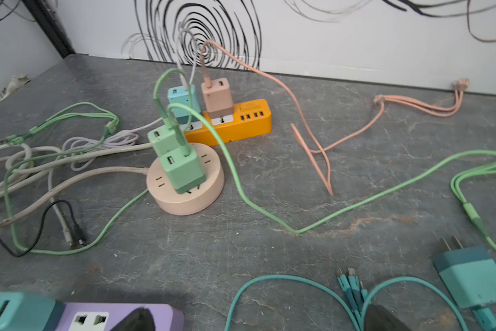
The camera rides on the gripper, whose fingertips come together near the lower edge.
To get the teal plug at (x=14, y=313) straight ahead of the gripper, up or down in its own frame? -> To aim directly at the teal plug at (x=14, y=313), the end effector must shift, in its own frame, down.
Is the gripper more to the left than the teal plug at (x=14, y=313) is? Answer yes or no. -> No.
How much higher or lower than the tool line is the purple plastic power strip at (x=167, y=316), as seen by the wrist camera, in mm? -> 103 mm down relative to the gripper axis.
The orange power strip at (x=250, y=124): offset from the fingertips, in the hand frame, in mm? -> 7 mm to the left, 10 mm up and 300 mm forward in the hand's frame.
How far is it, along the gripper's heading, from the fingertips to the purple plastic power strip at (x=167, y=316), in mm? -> 73 mm ahead.
